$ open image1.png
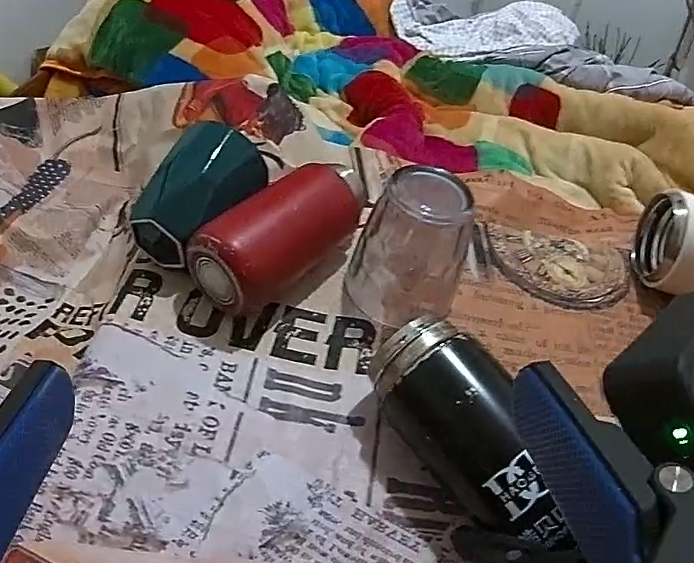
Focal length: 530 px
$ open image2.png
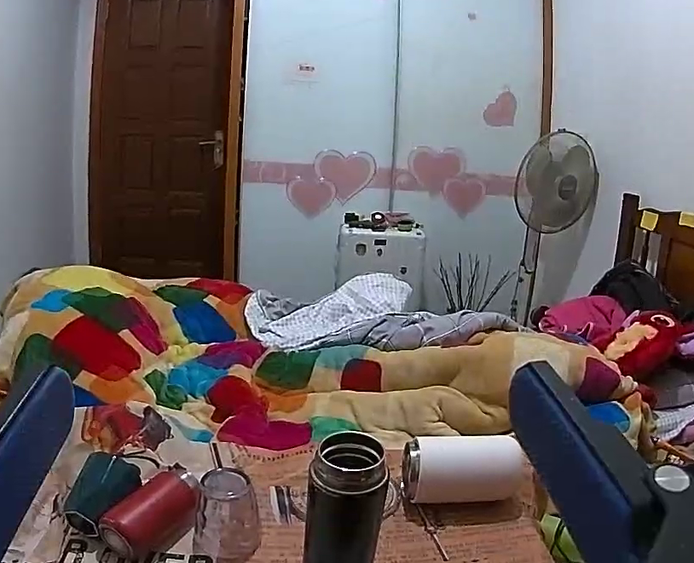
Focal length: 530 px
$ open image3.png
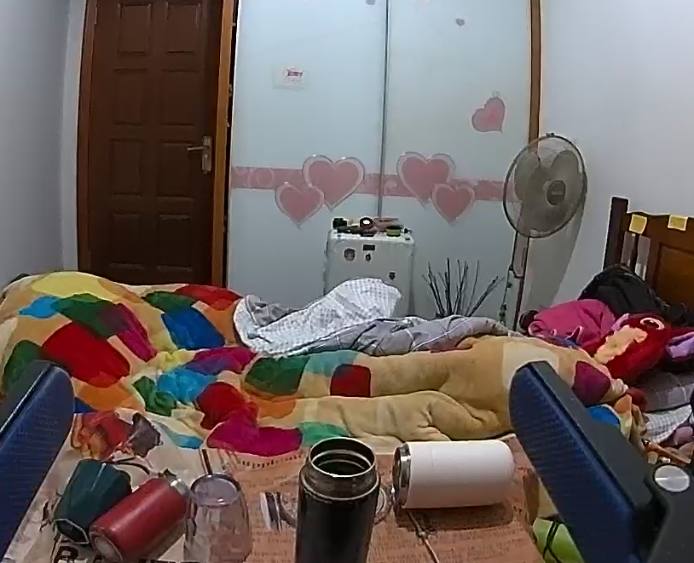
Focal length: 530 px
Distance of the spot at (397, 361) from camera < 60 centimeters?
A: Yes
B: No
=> B
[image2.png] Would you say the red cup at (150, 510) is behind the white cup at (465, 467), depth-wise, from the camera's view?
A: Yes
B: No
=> B
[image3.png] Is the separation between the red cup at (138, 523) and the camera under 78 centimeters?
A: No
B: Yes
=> B
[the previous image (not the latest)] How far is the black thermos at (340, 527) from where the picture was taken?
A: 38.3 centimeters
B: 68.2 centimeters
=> A
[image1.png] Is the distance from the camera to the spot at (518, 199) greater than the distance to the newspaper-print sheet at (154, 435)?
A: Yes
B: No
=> A
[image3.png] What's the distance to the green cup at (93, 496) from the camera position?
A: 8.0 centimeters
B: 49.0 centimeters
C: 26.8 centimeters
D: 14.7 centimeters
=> B
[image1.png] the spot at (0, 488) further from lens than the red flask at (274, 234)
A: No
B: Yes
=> A
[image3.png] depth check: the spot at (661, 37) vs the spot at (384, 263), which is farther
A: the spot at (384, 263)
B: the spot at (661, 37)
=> A
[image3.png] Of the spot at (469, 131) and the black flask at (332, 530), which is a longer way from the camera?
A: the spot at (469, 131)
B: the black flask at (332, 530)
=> A
